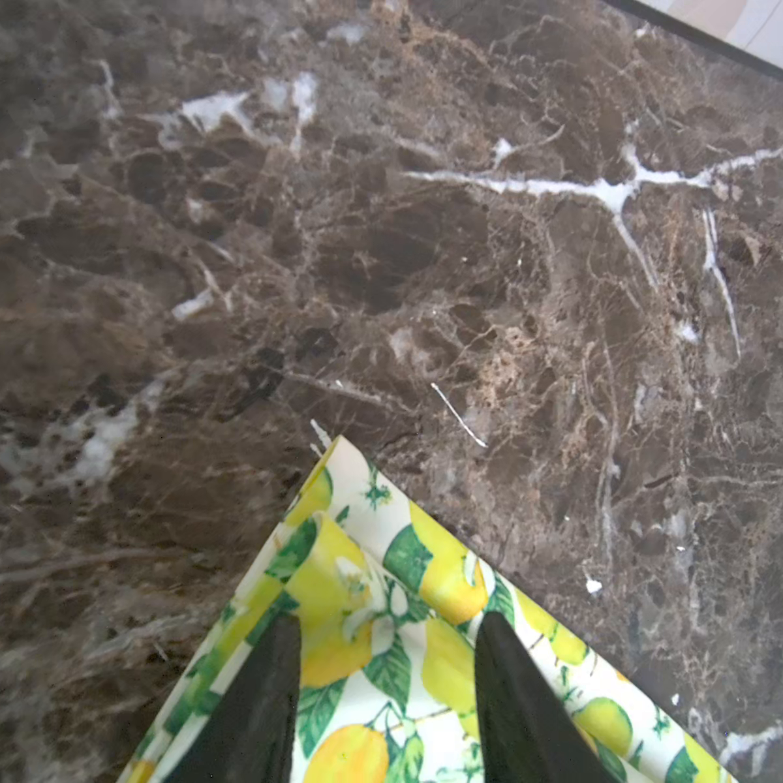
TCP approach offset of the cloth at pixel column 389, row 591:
2.2 cm.
